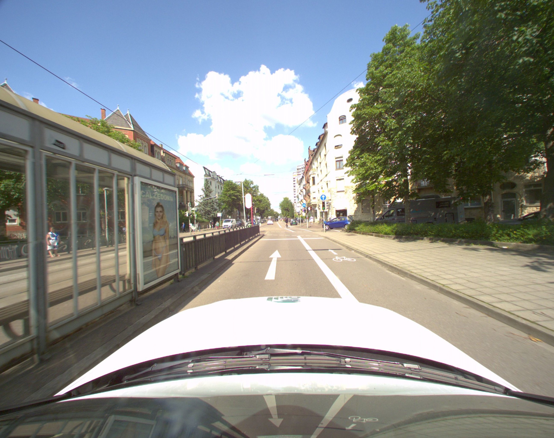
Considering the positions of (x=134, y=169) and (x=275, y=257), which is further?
(x=275, y=257)

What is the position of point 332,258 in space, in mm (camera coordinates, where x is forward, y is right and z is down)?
(7587, 1885, 1471)

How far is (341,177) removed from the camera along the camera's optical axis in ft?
106

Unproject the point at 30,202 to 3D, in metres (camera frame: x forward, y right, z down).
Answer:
(2.04, -2.46, -0.15)

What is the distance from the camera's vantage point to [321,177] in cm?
4159

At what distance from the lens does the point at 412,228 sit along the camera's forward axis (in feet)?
35.1

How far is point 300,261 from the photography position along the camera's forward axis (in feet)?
23.3

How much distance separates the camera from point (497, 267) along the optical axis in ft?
16.6

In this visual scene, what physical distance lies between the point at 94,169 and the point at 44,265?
1.35m

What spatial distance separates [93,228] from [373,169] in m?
15.3

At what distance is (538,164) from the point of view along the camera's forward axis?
862 cm

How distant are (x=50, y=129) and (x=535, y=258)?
9984 mm

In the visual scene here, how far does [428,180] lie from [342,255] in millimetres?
10738

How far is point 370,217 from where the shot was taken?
1181 inches

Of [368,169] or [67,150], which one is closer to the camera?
[67,150]

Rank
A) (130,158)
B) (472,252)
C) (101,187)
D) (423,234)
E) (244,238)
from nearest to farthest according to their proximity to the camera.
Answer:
(101,187), (130,158), (472,252), (423,234), (244,238)

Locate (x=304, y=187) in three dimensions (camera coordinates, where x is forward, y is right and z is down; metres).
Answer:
(67.13, 7.56, -9.57)

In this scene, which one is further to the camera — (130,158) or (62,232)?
(130,158)

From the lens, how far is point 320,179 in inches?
1644

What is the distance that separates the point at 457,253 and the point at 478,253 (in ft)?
1.97

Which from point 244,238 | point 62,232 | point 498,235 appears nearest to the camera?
point 62,232

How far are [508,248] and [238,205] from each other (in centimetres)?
6496

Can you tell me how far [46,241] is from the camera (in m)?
2.13
